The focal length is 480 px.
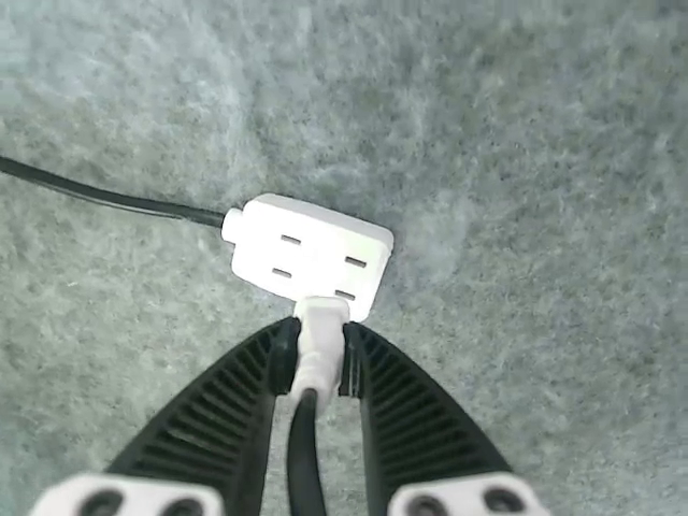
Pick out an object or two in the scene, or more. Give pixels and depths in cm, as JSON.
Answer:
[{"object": "white plug", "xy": [320, 330], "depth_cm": 12.1}, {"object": "outlet socket", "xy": [310, 255], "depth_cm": 15.6}, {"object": "grey desk", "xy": [536, 162], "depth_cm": 16.3}]

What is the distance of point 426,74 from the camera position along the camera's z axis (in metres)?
0.158

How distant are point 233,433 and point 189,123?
0.388 feet

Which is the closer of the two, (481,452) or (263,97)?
(481,452)

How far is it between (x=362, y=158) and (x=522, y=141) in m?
0.054

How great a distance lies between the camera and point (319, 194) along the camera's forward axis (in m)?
0.172

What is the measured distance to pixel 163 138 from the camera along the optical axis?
17.1cm

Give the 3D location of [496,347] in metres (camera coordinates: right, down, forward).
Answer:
(0.053, 0.034, 0.183)

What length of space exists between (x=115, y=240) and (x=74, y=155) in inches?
1.31

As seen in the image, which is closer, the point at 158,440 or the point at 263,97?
the point at 158,440

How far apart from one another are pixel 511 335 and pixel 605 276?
3.9cm

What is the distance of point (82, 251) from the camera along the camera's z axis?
0.611 feet

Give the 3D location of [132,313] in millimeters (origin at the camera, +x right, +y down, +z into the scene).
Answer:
(-88, 22, 192)

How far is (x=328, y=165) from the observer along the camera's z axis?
0.169 meters

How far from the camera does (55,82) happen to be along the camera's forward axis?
0.553 ft

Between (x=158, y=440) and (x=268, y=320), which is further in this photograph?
(x=268, y=320)

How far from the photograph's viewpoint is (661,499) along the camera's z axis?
0.646 ft

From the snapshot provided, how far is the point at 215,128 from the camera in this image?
16.8cm
